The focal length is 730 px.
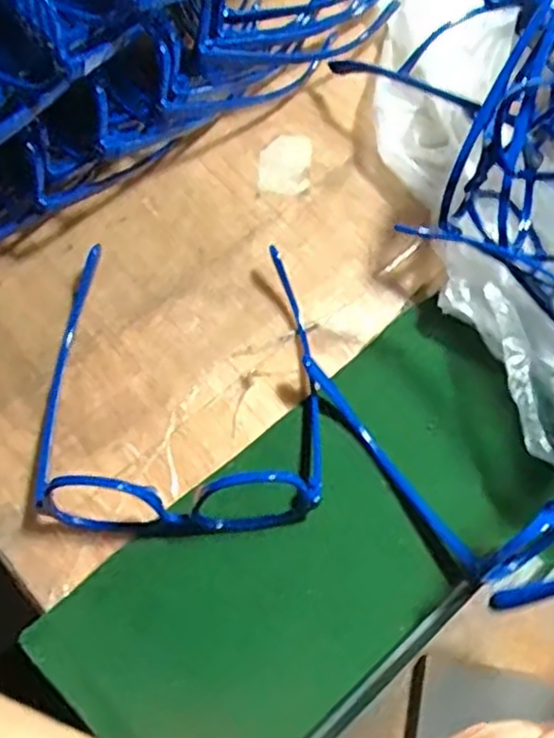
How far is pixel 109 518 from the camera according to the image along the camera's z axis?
0.343 meters

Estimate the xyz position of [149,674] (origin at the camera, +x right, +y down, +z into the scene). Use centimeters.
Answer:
(-5.6, 13.4, 33.4)

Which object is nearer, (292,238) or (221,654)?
(221,654)

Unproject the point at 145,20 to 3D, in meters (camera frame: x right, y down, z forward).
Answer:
(-0.061, -0.163, 0.339)

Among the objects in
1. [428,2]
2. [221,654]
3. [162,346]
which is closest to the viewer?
[221,654]

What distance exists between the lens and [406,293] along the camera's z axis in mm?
383

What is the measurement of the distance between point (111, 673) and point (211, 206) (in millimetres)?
235

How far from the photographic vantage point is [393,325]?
1.236ft

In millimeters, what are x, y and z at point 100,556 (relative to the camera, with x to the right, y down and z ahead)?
(-80, 86, 346)

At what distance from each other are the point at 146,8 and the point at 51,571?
26.0 centimetres

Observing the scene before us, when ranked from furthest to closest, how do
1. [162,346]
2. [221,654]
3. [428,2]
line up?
[428,2]
[162,346]
[221,654]

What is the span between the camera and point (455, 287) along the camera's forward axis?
1.156ft

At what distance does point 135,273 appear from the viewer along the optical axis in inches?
15.20

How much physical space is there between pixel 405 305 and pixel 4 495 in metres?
0.217

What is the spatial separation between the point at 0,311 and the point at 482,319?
24.5 centimetres

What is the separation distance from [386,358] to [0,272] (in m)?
0.207

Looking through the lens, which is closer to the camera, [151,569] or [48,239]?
[151,569]

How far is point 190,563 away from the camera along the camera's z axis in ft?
1.131

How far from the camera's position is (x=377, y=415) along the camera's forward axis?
363 millimetres

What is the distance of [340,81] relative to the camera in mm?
423

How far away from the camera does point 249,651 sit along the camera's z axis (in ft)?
1.118

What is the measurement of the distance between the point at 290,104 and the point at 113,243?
0.133 meters
